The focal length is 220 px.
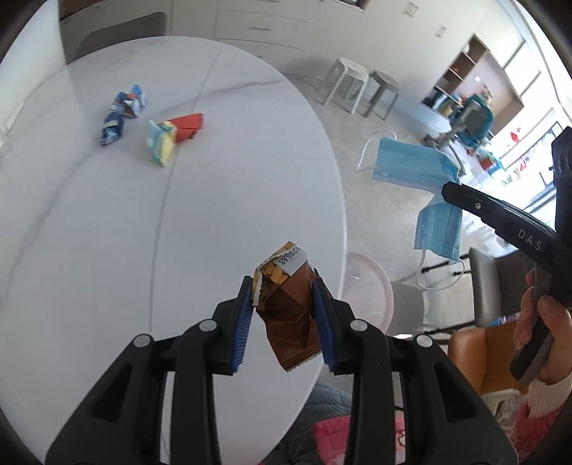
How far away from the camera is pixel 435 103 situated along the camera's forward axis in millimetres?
1950

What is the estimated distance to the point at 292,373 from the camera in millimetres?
207

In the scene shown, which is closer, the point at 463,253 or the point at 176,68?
the point at 176,68

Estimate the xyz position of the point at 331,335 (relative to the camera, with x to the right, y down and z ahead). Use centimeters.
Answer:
(1.9, 3.8, 7.4)

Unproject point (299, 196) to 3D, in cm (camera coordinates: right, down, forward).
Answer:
(2.4, -5.0, 29.7)

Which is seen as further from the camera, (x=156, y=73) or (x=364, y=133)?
(x=364, y=133)

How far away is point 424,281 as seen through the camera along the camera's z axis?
126.0 centimetres

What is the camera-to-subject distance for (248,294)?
105 mm

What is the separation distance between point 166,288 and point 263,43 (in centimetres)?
214.0

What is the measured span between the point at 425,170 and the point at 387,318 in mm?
472

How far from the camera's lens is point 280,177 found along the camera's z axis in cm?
30.2

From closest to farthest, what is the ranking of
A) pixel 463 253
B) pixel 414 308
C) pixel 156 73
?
pixel 156 73
pixel 414 308
pixel 463 253

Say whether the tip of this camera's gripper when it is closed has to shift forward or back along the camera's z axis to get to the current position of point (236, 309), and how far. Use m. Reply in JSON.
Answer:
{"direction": "back", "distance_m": 0.043}

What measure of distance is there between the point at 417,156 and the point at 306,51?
2105mm

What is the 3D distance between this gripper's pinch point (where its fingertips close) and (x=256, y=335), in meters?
0.116

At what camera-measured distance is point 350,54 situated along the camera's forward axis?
1512mm

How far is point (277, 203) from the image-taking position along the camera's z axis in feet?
0.932

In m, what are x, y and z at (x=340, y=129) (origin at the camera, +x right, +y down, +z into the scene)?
(0.480, -0.846, 1.611)

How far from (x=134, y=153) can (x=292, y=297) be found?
0.310 meters

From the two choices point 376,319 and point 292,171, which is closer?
point 292,171

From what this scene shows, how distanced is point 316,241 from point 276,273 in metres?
0.167

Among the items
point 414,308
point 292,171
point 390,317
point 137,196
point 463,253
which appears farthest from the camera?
point 463,253

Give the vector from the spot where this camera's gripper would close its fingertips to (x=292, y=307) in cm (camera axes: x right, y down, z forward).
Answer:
(0.6, 0.4, -2.1)

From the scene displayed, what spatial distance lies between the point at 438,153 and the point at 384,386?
19.7cm

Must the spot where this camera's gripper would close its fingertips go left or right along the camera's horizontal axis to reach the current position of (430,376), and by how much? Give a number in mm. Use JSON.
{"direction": "right", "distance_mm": 46}

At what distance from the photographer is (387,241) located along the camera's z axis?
4.192ft

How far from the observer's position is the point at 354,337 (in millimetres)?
71
